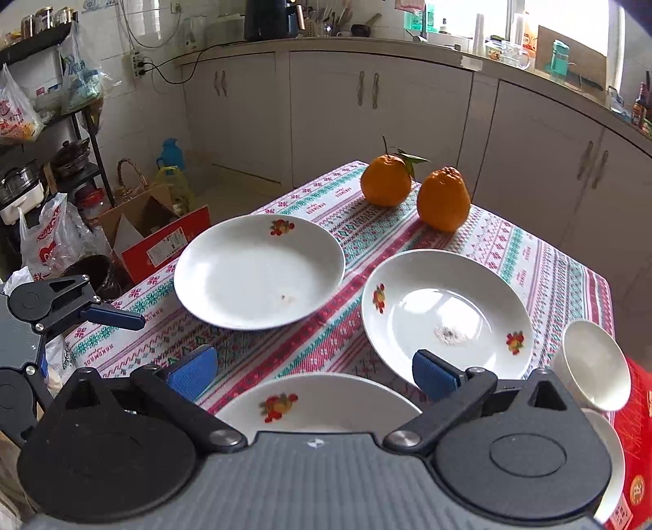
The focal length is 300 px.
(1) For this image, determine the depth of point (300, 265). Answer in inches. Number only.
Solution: 14.0
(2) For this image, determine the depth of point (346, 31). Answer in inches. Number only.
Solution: 46.4
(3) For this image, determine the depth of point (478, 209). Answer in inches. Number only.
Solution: 18.5
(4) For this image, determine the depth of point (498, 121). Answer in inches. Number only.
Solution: 29.3
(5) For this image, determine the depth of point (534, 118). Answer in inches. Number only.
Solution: 25.8
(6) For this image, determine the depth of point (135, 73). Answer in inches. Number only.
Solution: 45.2
